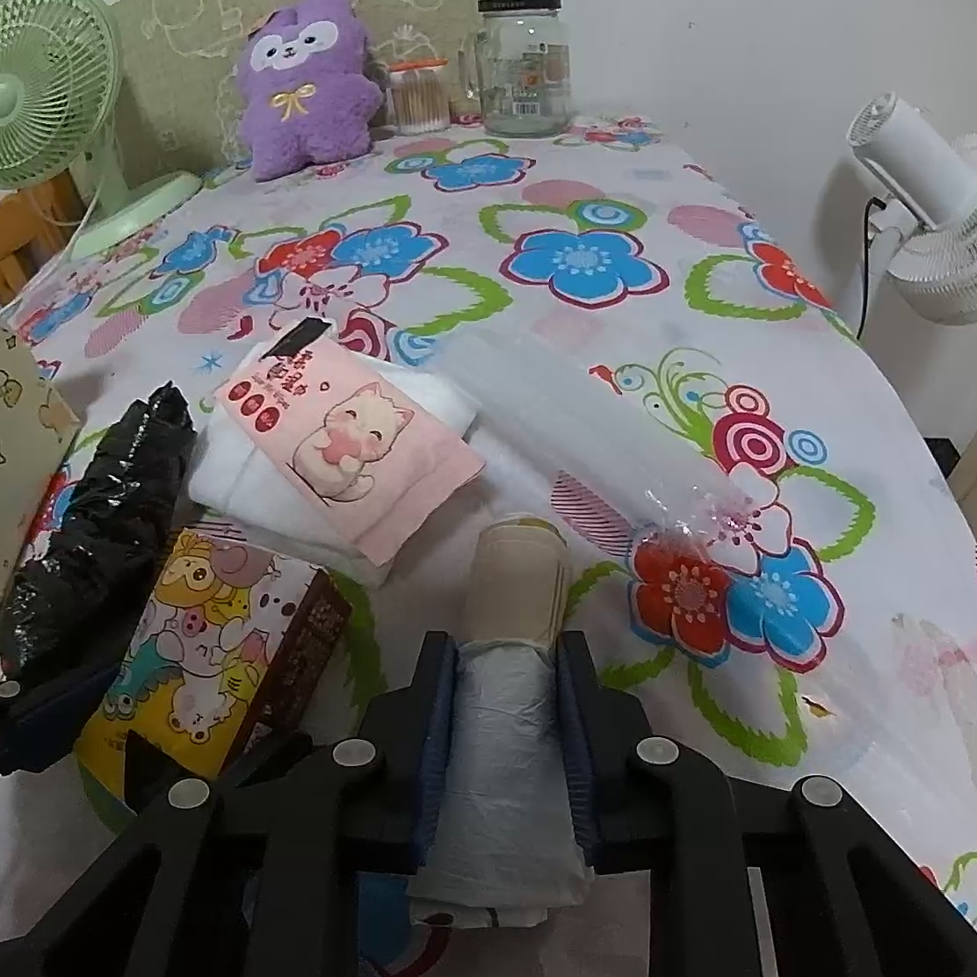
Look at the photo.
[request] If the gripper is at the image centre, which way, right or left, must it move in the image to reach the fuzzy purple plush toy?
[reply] Left
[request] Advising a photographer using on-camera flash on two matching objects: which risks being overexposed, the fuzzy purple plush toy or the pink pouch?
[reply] The pink pouch
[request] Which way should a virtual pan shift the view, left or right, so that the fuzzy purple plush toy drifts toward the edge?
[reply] Right
